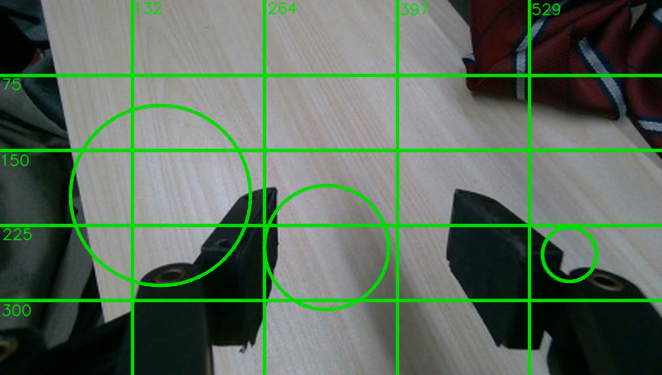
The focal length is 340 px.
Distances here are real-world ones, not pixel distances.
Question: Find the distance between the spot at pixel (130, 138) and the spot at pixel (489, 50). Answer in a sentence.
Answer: The real-world distance between the spot at pixel (130, 138) and the spot at pixel (489, 50) is approximately 191 mm.

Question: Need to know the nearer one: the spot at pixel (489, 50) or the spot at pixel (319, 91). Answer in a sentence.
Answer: Between the spot at pixel (489, 50) and the spot at pixel (319, 91), the one that comes first in depth is the spot at pixel (489, 50).

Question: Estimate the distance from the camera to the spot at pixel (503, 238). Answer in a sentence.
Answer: The spot at pixel (503, 238) lies at roughly 75 mm from the camera.

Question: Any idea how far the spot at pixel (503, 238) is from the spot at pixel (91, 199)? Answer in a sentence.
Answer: Measured point to point, the spot at pixel (503, 238) and the spot at pixel (91, 199) are 201 mm apart.

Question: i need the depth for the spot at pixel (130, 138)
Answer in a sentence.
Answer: The camera is separated from the spot at pixel (130, 138) by 192 mm.

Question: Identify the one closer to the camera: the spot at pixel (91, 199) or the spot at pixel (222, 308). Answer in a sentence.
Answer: Comparing how far the spot at pixel (91, 199) and the spot at pixel (222, 308) are from the camera, the nearer is the spot at pixel (222, 308).

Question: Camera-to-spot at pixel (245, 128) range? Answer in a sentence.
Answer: The spot at pixel (245, 128) is at a depth of 181 mm.

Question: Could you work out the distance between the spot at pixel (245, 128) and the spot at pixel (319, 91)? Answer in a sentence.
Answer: The segment joining the spot at pixel (245, 128) and the spot at pixel (319, 91) has a length of 44 mm.

